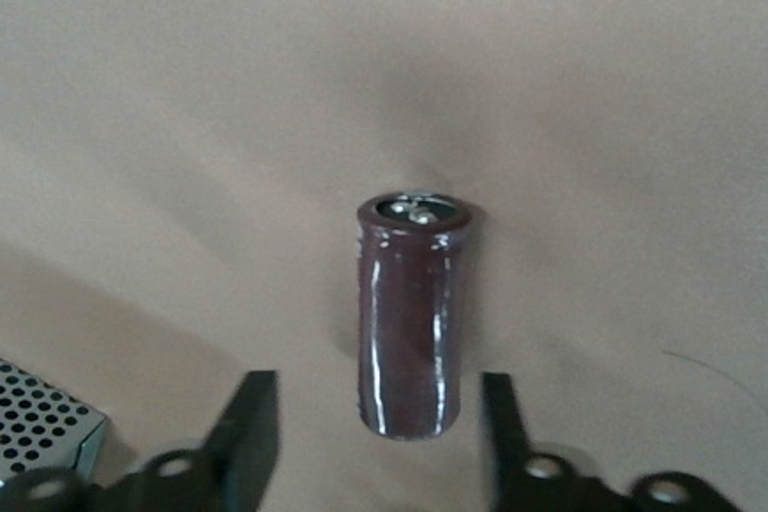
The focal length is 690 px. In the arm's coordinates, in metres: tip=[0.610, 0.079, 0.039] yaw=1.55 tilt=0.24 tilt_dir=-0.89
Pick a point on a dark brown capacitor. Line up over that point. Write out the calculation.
Dark brown capacitor: pixel (412, 315)
Going straight down, the gripper lands at: (387, 402)
Gap right in the picture ~ 0.006 m
Gap up in the picture ~ 0.025 m
Picture right, in the arm's axes = (cos(yaw), sin(yaw)) = (cos(1.55), sin(1.55)) = (0.021, 1.000)
Picture up, in the arm's axes = (-sin(yaw), cos(yaw)) = (-1.000, 0.021)
Move = gap right * picture right + gap up * picture up = 0.006 * (0.021, 1.000) + 0.025 * (-1.000, 0.021) = (-0.025, 0.007) m
Target = tip + move = (0.610, 0.079) + (-0.025, 0.007) = (0.585, 0.086) m
Length of the move = sqrt((-0.025)**2 + 0.007**2) = 0.026 m
Lined up to begin with (within 0.02 m)? 0.026 >= 0.02, so no
